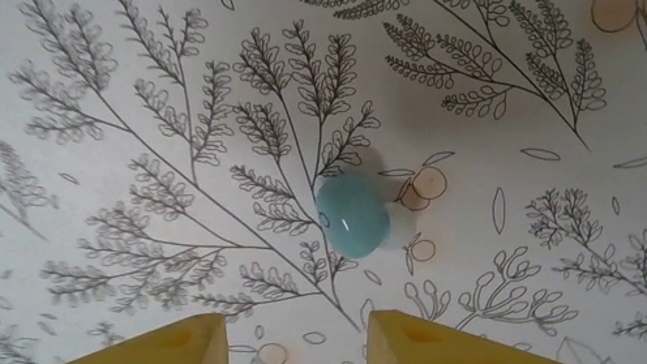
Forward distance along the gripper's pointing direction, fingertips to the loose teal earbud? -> 3.5 centimetres.
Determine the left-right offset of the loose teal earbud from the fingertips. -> 1.4 centimetres to the right.
